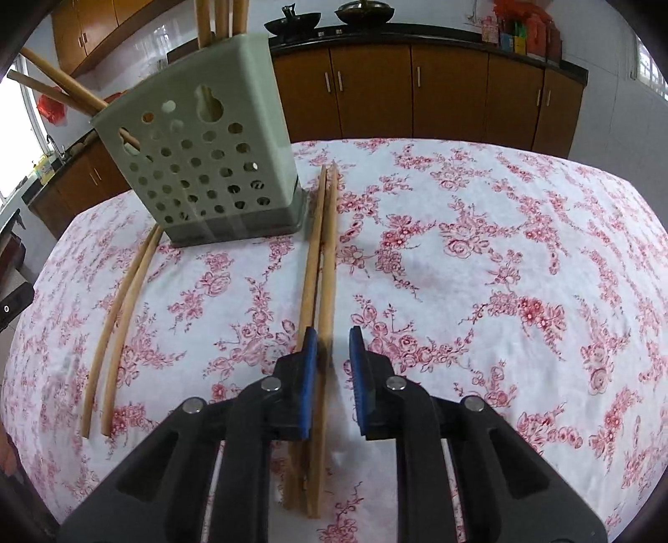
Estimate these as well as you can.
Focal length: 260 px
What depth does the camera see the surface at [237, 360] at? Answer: 133 millimetres
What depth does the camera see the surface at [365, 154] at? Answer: 256 millimetres
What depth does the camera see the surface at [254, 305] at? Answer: 155 millimetres
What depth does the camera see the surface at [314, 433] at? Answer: 105 millimetres
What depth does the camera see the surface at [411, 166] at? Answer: 233 millimetres
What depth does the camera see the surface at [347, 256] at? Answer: 170 millimetres
